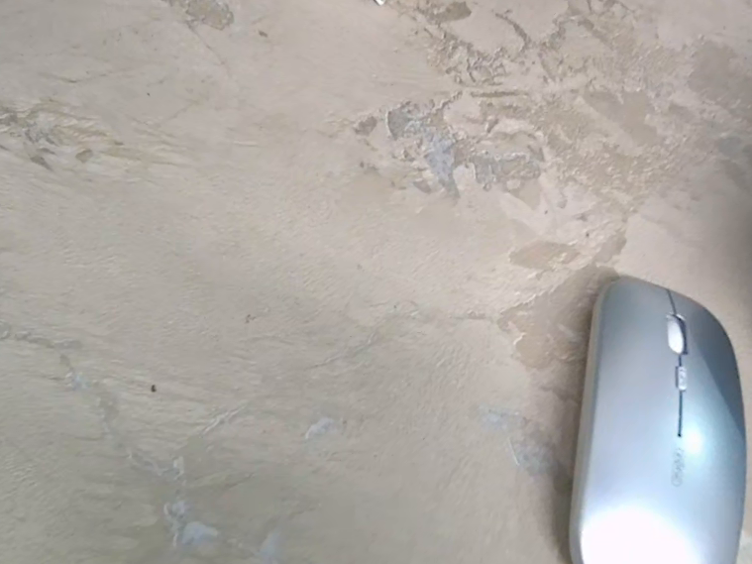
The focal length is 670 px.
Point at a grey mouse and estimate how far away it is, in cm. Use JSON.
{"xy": [657, 514], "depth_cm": 19.9}
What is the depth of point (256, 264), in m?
0.226
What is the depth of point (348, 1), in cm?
28.3
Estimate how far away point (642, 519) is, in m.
0.199
